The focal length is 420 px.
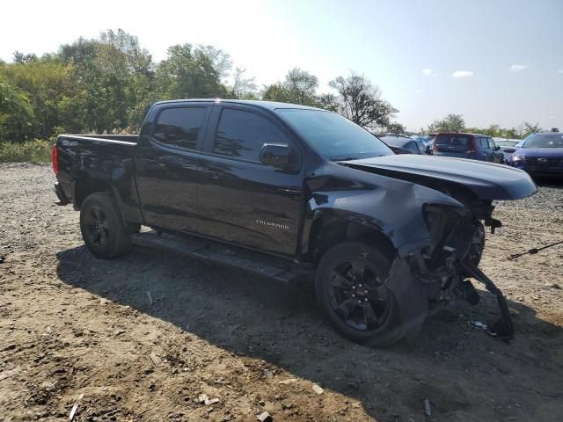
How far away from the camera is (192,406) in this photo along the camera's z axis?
2600 millimetres

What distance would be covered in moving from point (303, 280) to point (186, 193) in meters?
1.57

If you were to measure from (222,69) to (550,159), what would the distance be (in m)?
36.3

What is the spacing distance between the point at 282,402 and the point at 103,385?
1206mm

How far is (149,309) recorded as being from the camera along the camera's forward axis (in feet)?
12.9

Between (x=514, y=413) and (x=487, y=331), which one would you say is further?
(x=487, y=331)

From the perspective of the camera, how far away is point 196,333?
11.5 feet

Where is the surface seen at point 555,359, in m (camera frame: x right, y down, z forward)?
(2.13, 1.15, 3.24)

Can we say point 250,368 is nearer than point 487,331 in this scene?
Yes

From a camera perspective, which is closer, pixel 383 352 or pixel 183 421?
pixel 183 421

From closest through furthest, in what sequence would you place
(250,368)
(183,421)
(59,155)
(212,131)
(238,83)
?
(183,421)
(250,368)
(212,131)
(59,155)
(238,83)

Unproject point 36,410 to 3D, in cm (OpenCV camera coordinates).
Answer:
(-150, 122, 254)

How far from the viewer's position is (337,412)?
259 centimetres

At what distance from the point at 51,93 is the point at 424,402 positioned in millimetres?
34192

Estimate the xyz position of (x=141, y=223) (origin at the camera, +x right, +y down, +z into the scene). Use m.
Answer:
(-1.65, 0.15, 4.91)

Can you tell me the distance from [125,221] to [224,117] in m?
1.89

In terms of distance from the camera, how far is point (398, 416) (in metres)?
2.56

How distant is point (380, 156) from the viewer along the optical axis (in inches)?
159

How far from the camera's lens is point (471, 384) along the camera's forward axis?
2.89 metres

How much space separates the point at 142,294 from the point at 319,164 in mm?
2267

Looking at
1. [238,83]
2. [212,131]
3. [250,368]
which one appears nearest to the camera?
[250,368]

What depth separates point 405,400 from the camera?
106 inches

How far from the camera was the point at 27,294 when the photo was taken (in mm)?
4176
